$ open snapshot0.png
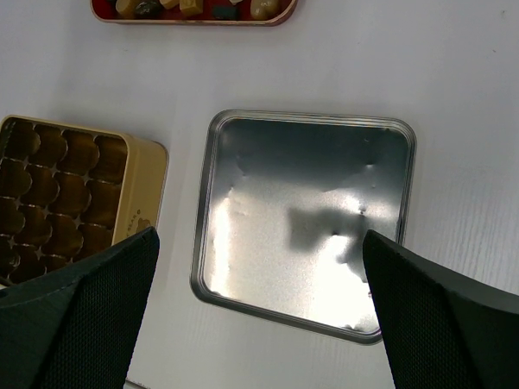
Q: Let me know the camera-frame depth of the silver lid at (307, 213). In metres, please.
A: 0.300
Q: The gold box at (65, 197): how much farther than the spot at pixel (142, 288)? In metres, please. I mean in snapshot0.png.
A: 0.207
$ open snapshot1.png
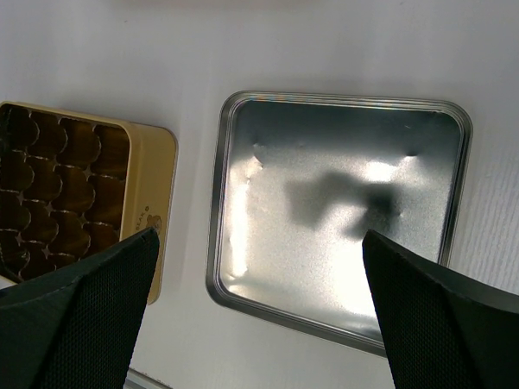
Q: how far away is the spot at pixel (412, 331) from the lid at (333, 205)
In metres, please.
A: 0.165
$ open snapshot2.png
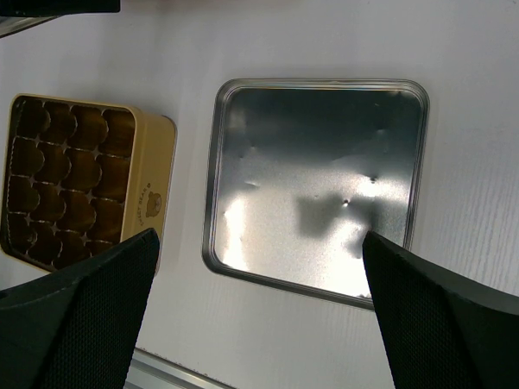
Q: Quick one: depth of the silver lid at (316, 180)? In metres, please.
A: 0.296
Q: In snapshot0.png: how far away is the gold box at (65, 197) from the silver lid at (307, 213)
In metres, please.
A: 0.241
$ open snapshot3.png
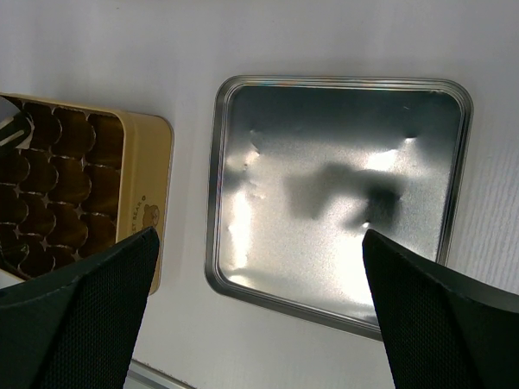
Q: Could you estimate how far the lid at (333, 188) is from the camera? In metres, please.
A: 0.256
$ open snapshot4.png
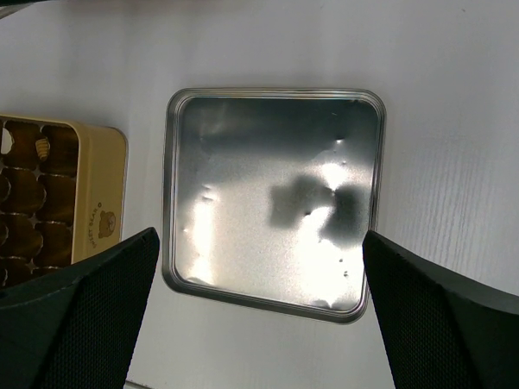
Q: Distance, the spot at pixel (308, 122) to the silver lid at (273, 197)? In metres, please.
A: 0.068
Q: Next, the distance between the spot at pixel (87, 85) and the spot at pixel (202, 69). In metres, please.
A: 0.128
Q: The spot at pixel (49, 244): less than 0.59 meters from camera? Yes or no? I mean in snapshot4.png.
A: Yes
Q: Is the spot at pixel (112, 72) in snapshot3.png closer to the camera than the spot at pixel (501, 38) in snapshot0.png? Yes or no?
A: No
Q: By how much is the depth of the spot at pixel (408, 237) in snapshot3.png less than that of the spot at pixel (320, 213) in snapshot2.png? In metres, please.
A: 0.058
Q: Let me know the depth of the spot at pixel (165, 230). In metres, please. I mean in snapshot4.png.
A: 0.323
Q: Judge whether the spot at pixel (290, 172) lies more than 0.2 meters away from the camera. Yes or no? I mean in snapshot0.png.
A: Yes
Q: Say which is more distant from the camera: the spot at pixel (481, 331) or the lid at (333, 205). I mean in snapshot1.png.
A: lid at (333, 205)
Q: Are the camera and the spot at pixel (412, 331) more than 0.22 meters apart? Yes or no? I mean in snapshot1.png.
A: No
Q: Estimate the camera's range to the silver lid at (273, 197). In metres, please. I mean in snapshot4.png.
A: 0.290
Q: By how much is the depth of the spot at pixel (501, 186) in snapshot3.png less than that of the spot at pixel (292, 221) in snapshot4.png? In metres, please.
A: 0.075
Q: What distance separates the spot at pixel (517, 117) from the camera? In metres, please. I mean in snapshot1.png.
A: 0.209
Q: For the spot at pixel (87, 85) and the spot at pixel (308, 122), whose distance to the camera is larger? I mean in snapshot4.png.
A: spot at pixel (87, 85)
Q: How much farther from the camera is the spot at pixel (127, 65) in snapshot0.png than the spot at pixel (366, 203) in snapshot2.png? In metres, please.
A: 0.097
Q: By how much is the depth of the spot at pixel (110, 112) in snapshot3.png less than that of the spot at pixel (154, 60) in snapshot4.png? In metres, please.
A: 0.050
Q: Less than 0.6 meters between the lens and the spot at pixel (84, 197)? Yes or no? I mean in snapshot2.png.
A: Yes
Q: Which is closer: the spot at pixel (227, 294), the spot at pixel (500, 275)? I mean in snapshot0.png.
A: spot at pixel (500, 275)
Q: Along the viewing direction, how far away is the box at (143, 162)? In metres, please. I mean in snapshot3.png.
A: 0.284
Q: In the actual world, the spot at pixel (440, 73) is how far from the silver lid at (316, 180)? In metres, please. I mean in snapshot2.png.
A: 0.128
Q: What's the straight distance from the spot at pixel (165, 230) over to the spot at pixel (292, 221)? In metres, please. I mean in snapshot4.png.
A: 0.124
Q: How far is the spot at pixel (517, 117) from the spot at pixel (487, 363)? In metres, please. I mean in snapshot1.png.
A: 0.203
